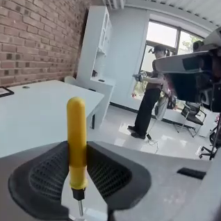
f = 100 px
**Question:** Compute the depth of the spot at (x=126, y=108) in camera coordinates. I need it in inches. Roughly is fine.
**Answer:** Estimated at 119 in.

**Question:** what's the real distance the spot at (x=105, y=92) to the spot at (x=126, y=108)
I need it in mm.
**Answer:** Somewhere around 1516 mm.

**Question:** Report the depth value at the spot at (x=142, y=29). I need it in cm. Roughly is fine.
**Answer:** Around 230 cm.

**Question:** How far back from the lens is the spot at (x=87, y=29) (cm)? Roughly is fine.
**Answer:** The spot at (x=87, y=29) sits about 127 cm away.

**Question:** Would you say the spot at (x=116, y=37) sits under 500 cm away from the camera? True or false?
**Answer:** True.

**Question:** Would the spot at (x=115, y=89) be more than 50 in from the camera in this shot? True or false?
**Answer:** True.

